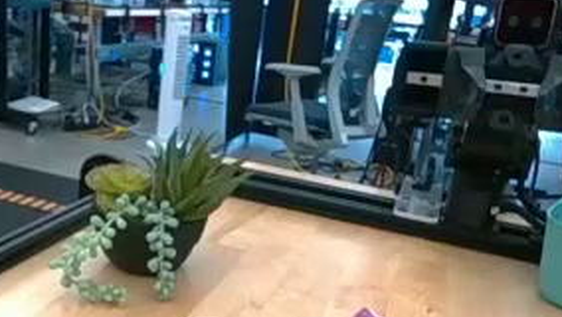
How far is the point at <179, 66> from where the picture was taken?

378.3cm

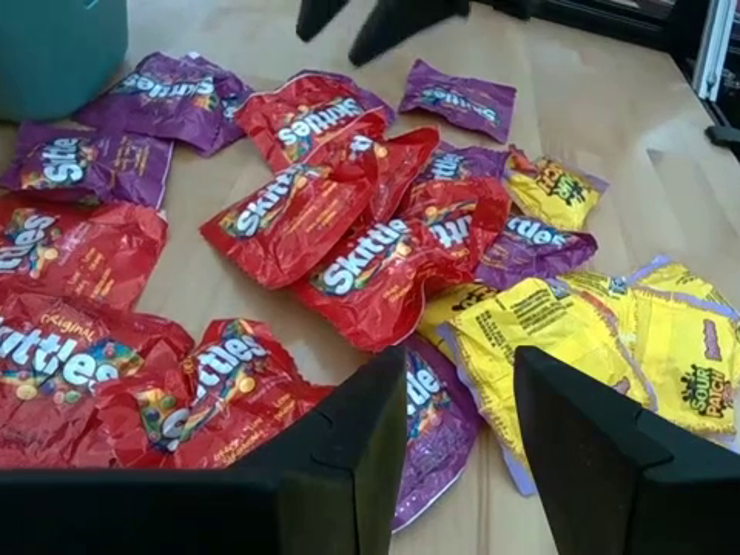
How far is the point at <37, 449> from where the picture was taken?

16.8cm

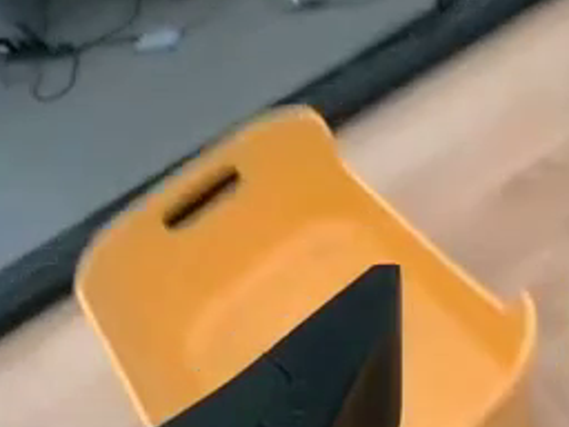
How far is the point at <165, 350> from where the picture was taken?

37.8cm

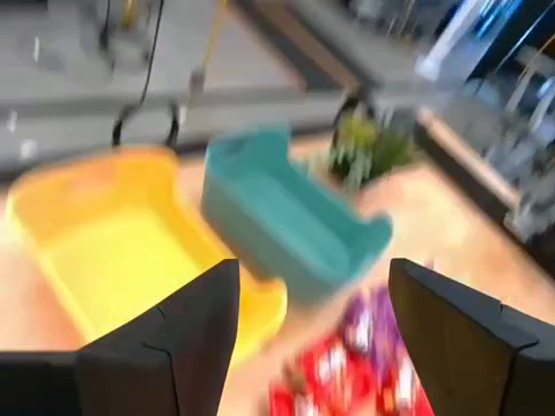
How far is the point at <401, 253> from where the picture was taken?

51.5cm

